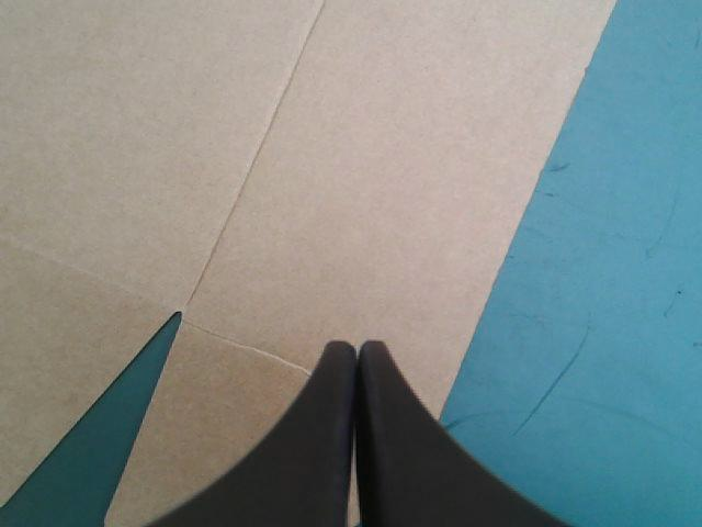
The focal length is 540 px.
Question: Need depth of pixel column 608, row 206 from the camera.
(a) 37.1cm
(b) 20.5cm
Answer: (b)

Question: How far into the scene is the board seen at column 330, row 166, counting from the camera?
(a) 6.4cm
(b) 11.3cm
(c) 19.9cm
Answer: (c)

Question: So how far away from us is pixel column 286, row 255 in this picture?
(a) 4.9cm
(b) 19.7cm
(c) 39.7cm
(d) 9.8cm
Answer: (b)

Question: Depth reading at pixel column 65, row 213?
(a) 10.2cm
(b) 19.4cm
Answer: (b)

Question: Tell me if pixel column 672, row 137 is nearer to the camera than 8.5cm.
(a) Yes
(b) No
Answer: (b)

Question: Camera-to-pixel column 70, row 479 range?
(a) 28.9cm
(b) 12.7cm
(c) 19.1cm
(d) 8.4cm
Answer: (c)

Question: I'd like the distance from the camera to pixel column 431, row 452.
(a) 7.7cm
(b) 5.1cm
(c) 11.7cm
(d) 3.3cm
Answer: (a)

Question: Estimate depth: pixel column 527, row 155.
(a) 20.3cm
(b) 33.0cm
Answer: (a)

